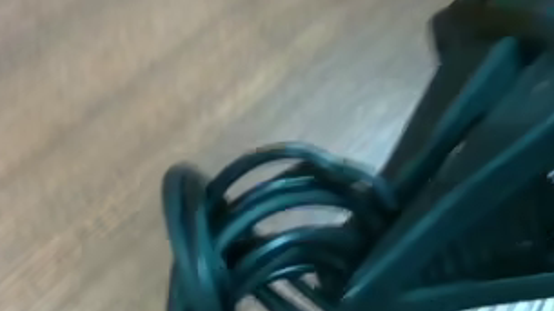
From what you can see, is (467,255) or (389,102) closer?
(467,255)

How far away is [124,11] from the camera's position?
369 millimetres

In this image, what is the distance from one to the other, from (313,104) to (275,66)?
3.4cm

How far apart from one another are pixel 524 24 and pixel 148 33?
0.849 ft

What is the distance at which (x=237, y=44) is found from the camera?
0.374 meters

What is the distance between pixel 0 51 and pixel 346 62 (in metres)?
0.200

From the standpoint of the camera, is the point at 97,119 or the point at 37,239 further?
the point at 97,119

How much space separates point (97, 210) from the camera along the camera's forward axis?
0.307 metres

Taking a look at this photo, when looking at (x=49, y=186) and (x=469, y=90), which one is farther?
(x=49, y=186)

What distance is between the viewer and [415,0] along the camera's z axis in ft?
1.386

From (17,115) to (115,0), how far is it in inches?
3.73

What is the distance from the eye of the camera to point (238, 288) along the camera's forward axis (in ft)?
0.429

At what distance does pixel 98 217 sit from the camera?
0.305m

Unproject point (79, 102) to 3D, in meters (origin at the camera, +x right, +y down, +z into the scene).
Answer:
(-0.107, -0.028, 0.335)

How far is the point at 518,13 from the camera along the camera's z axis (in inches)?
6.05

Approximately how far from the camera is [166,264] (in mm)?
299

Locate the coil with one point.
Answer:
(277, 300)

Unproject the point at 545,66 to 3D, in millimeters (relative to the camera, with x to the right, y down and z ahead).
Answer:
(62, -20, 134)
